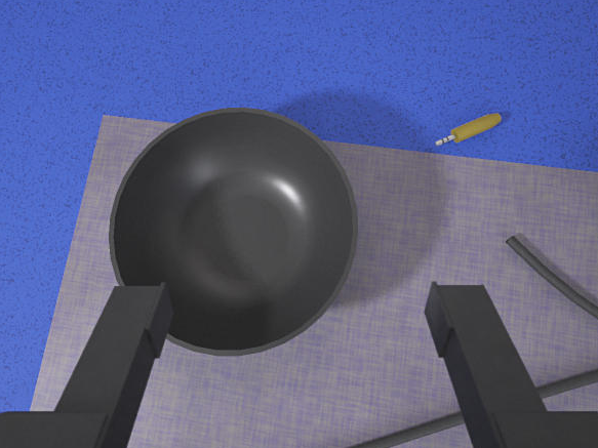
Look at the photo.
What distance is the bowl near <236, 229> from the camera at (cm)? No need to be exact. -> around 28 cm
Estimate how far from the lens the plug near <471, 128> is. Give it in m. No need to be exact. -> around 0.28 m
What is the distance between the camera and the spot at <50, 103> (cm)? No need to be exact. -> around 32 cm
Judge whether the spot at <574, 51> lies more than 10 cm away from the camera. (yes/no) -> yes
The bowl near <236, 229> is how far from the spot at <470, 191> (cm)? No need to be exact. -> around 16 cm
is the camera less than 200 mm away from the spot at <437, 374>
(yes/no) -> no
